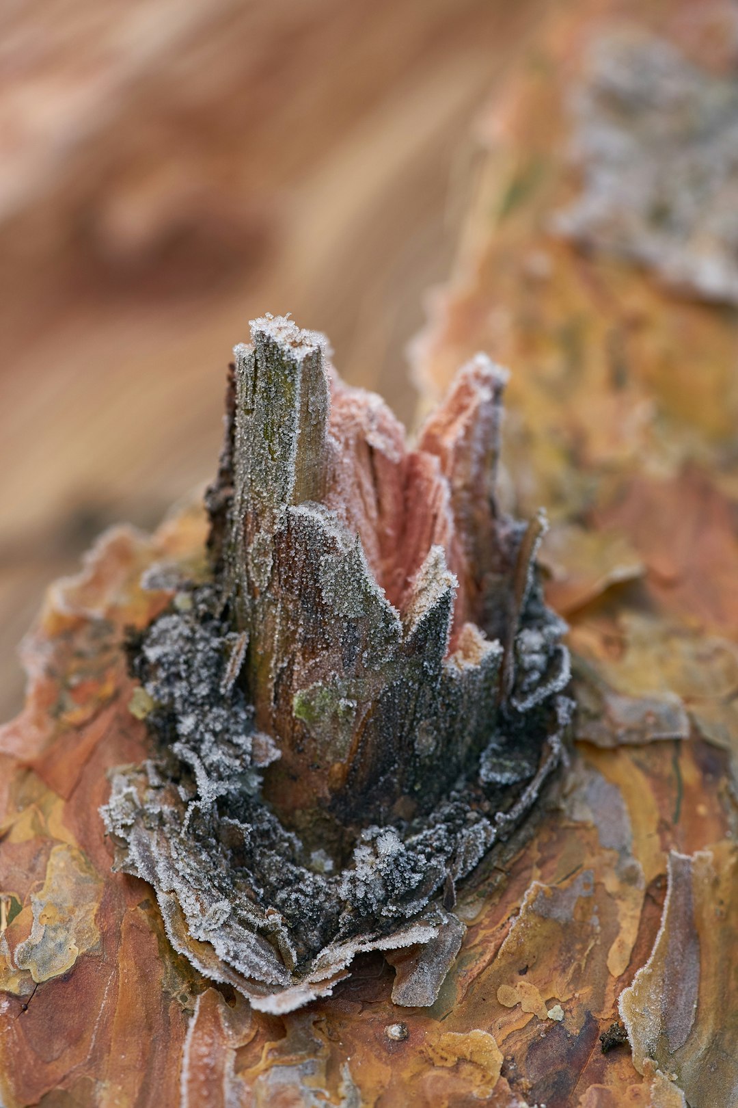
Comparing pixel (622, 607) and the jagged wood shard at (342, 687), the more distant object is pixel (622, 607).
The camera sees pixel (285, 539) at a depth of 11.5 cm.
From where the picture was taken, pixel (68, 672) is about 13.2 cm away.
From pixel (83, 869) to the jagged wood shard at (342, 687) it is 2.4 cm.
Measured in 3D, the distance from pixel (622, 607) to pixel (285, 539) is 4.2 cm.
